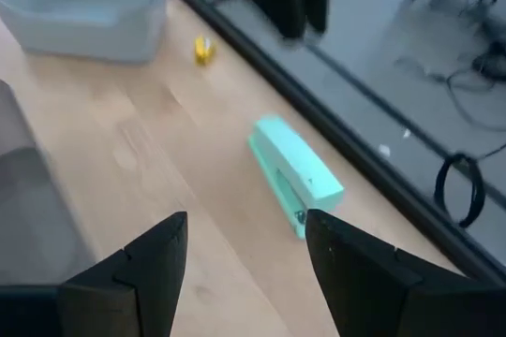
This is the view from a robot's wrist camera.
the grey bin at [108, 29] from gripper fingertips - 32 centimeters
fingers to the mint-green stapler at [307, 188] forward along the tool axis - 12 centimeters
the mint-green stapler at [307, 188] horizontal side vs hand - right
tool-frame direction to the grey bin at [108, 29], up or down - up
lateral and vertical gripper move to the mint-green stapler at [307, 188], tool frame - right by 6 centimeters; down by 4 centimeters
